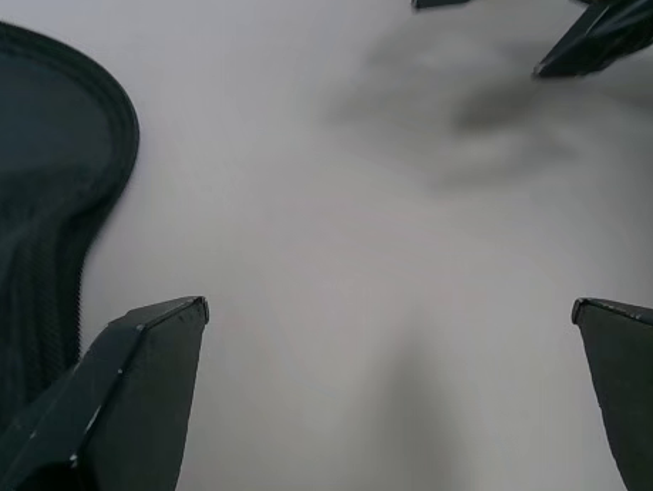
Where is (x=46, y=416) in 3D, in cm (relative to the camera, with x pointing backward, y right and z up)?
(-6.2, -3.1, -1.9)

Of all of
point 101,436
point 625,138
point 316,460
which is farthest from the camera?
point 625,138

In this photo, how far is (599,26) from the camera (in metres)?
0.185

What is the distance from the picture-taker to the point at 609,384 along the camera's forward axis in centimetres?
8.9

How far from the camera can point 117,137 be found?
0.790 feet

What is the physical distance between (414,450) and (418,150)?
14.2cm

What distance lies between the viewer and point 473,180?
0.238 metres

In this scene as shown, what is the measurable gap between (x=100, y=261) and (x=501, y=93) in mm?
208

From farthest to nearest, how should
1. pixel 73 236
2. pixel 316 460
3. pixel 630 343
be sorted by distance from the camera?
1. pixel 73 236
2. pixel 316 460
3. pixel 630 343

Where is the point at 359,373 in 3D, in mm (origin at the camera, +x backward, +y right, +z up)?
(-168, 10, -39)

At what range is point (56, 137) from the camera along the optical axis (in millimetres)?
239

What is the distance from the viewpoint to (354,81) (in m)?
0.289

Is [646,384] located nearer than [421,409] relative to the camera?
Yes

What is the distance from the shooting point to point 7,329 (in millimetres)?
167

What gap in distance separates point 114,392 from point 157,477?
17 millimetres

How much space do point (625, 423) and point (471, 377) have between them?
0.086 m

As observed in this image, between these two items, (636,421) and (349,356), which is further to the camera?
(349,356)

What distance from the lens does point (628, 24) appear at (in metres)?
0.186

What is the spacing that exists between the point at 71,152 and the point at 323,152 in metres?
0.103

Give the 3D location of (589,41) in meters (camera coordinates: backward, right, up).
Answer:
(-0.188, 0.089, 0.069)

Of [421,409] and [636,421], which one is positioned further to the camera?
[421,409]

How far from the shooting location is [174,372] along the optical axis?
8.5 centimetres
